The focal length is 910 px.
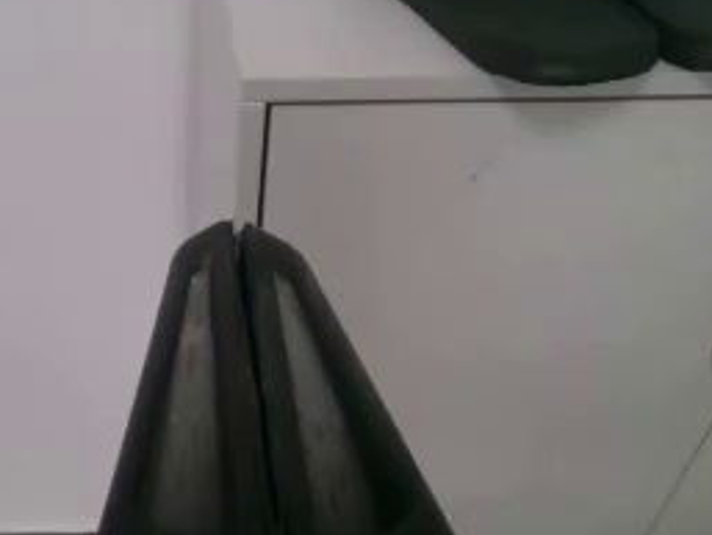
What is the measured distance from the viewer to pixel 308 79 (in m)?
0.26

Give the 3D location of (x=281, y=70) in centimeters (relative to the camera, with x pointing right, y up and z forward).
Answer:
(-2.2, 5.5, 25.6)

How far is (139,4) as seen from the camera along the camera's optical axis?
47.0 cm

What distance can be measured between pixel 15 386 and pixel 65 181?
0.607 ft

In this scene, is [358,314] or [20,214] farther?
[20,214]

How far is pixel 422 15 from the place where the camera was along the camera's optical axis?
284mm

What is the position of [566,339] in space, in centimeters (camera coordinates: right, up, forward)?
(7.5, -2.7, 35.7)

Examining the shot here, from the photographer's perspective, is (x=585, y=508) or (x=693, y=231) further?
(x=585, y=508)

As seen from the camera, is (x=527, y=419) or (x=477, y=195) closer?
(x=477, y=195)

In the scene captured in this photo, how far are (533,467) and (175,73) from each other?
0.903 feet

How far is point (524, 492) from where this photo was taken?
42.2 cm

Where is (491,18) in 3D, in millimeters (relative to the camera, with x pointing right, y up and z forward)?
(36, 71, 272)

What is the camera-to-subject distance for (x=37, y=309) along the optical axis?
0.58 m

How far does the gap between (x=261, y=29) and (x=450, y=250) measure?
9.7 centimetres

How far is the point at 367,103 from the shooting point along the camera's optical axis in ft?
0.88

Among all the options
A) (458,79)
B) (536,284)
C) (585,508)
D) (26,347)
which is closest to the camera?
(458,79)

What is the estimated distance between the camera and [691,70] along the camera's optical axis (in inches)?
11.32

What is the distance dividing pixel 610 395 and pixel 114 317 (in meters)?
0.34

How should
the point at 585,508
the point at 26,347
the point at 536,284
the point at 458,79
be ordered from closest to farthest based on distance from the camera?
the point at 458,79, the point at 536,284, the point at 585,508, the point at 26,347

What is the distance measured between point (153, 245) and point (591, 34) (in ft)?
1.17

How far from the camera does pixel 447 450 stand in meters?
0.39

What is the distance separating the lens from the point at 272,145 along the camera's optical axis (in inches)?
10.55
